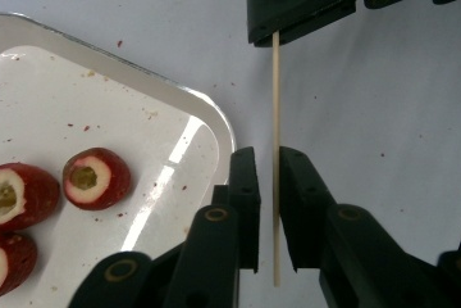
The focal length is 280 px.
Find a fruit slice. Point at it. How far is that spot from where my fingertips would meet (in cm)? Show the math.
Where the fingertips would meet: at (260, 172), depth: about 11.4 cm
Fruit slice: at (16, 191), depth: about 12.0 cm
Forward = object depth - fingertip depth = 12.0 - 11.4 = 0.6 cm
Right of the fingertips: about -10.6 cm
Down from the fingertips: about 0.9 cm
Total distance = sqrt(forward^2 + right^2 + down^2) = sqrt(0.6^2 + (-10.6)^2 + 0.9^2) = 10.7 cm
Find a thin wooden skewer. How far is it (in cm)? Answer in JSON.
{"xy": [275, 35], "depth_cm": 10.7}
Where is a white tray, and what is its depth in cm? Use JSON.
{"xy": [62, 99], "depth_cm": 14.5}
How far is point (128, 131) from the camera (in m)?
0.144
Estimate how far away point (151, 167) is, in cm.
14.2
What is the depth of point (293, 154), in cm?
9.1
